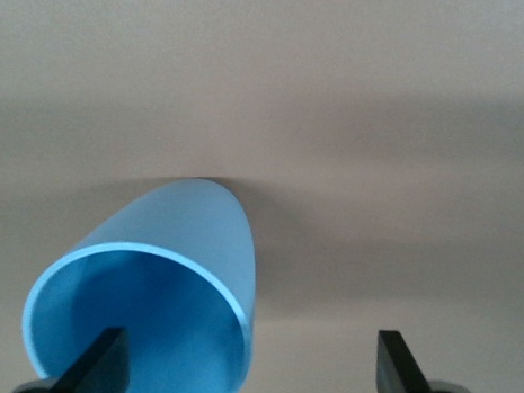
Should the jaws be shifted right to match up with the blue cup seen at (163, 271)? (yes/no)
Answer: no
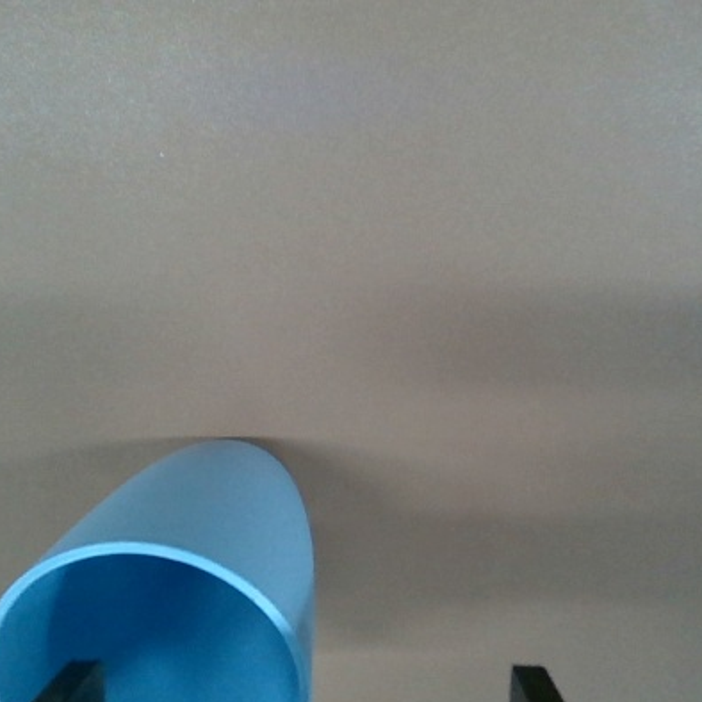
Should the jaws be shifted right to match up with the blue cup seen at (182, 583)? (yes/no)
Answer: no
